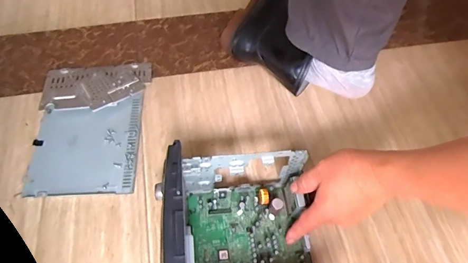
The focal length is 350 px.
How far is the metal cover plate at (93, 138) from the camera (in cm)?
54.9
